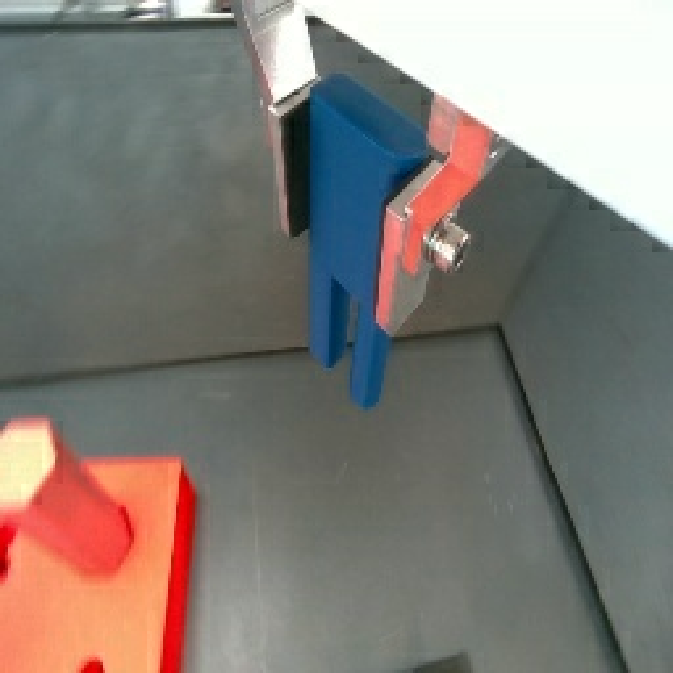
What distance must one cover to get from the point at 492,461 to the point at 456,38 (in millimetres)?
329

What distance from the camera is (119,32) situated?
1.050 ft

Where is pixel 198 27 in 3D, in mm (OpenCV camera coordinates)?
(-105, -188, 329)

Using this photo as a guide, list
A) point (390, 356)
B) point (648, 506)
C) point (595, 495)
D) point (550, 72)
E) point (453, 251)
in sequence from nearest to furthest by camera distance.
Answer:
point (550, 72), point (453, 251), point (648, 506), point (595, 495), point (390, 356)

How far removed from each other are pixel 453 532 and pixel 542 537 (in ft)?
0.240

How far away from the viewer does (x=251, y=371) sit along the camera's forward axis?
37.9 centimetres

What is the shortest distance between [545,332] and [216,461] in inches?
12.03

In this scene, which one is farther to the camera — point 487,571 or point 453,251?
point 487,571

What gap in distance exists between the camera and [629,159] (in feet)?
0.199

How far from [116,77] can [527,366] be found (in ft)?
1.308

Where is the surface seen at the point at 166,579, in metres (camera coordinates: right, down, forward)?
(-0.100, 0.113, 0.253)

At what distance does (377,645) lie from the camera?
0.942ft

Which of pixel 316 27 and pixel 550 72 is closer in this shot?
pixel 550 72

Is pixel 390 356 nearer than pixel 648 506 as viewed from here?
No

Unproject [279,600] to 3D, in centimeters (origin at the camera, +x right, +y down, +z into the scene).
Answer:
(-3.5, 14.4, 29.6)

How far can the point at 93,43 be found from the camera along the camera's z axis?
0.318m

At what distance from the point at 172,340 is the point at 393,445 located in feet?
0.681

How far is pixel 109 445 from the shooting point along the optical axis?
0.340 meters

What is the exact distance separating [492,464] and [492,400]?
48mm

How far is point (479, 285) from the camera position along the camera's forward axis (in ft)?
1.305

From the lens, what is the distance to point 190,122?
338 millimetres

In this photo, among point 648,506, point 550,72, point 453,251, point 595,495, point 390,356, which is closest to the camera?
point 550,72

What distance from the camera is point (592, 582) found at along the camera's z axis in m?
0.314
